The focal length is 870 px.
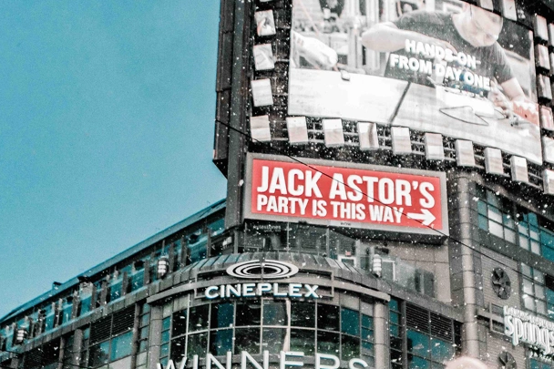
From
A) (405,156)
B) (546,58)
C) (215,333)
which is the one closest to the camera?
(215,333)

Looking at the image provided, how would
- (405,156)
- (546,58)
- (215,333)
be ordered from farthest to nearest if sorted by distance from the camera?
(546,58) → (405,156) → (215,333)

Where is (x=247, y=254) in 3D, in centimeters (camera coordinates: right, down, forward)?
(-132, 321, 3958)

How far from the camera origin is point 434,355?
137 feet

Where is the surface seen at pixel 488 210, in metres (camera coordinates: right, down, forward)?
(11.89, 1.42, 48.03)

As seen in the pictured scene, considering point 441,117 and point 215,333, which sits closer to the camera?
point 215,333

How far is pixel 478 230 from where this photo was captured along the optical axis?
152 ft

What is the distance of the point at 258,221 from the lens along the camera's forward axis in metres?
43.7

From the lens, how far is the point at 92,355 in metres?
45.7

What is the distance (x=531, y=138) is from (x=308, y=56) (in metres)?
14.2

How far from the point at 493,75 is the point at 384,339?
20389 millimetres

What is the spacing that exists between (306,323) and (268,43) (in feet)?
58.0

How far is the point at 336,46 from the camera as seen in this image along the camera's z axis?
49227 millimetres

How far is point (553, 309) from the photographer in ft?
159

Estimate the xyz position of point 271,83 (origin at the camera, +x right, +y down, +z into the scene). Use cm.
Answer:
(-21, -540, 4773)

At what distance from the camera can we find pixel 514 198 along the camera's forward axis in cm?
4955

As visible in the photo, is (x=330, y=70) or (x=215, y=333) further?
(x=330, y=70)

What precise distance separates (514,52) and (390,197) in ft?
51.2

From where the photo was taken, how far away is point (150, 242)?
63558 mm

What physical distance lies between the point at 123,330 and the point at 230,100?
44.9 feet

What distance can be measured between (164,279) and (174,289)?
1.89 metres

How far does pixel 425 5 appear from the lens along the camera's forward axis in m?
52.5
